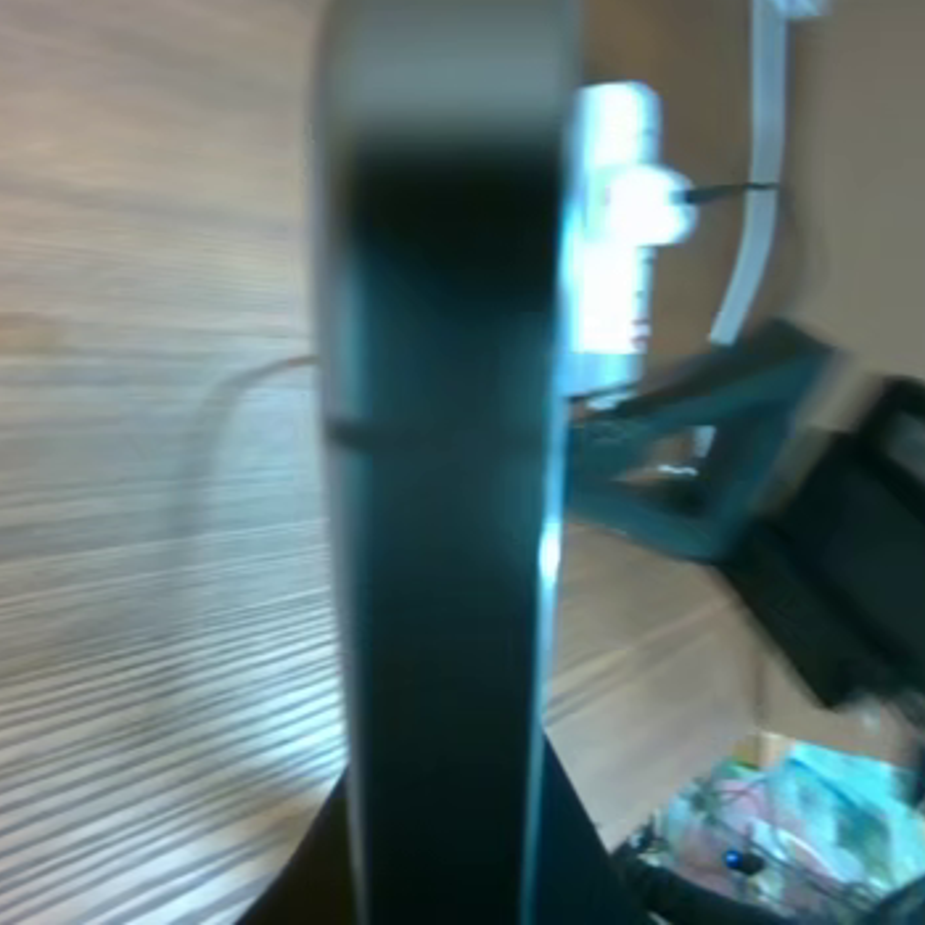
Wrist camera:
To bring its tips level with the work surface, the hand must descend 26 cm.
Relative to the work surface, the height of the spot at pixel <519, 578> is 29 cm.
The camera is 32 cm above the work surface.
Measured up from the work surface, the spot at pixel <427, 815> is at 28 cm.
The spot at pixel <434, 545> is 29 cm above the work surface.
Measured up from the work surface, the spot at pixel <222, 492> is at 0 cm.
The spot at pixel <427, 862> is 28 cm above the work surface.
